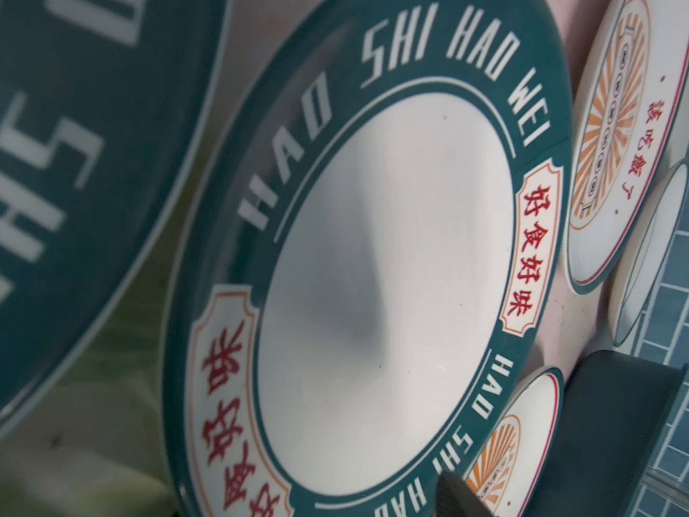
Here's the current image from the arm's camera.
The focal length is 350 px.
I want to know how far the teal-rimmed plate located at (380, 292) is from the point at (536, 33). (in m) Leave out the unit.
0.090

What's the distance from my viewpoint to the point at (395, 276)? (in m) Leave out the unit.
0.112

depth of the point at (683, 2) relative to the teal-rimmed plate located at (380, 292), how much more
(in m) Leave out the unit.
0.126

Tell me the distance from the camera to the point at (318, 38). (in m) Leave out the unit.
0.069

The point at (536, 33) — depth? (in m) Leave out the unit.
0.117

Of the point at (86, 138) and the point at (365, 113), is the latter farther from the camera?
yes

